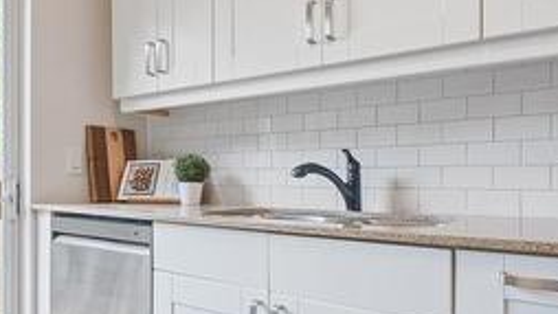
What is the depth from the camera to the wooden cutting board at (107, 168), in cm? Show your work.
Opposite edges: (106, 125), (106, 202)
Physical span across the line of sight: about 37.1 cm
Apparent span = 202 - 125 = 77 px
Focal length: about 530 px
Depth = focal length * physical span / apparent span = 530 * 37.1 / 77 = 255.4 cm
